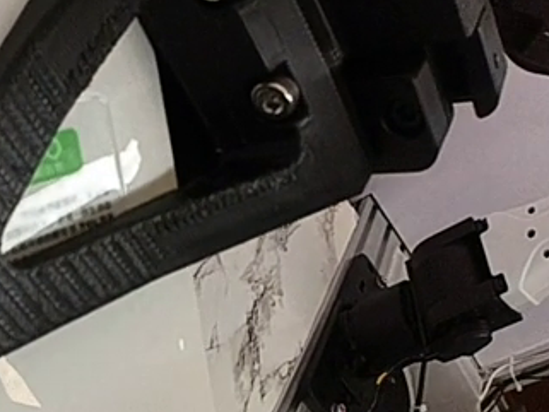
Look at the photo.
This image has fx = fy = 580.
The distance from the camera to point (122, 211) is 85 mm.
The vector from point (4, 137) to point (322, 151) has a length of 51 mm.
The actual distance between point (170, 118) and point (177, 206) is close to 21 mm.
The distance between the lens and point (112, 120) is 83 mm.
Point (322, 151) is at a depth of 95 mm.
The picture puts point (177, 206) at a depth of 82 mm.
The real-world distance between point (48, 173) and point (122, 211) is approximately 14 mm.
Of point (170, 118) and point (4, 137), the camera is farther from point (170, 118).
